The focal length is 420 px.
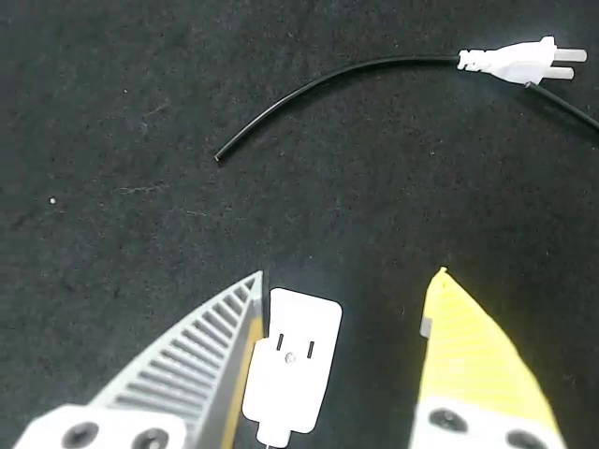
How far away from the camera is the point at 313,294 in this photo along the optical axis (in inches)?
7.11

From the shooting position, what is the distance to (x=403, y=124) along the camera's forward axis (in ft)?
0.648

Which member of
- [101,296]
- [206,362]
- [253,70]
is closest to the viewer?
[206,362]

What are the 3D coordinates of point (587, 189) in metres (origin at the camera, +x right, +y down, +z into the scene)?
(0.138, -0.014, 0.198)

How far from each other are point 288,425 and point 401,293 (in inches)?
2.81

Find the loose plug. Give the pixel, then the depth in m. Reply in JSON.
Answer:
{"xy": [519, 61], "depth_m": 0.194}

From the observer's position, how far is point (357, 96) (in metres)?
0.199

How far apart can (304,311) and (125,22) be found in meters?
0.155

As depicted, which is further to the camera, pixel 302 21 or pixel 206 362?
pixel 302 21

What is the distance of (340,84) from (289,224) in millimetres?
71

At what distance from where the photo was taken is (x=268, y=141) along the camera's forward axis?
0.630 feet

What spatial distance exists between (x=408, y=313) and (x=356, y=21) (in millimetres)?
139

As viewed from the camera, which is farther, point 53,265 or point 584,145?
point 584,145

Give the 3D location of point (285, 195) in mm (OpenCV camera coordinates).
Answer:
(-2, -10, 188)

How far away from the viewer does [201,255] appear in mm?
181

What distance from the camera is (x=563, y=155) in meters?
0.200

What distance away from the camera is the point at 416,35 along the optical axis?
20.7 centimetres

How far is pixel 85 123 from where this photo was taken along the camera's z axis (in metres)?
0.188
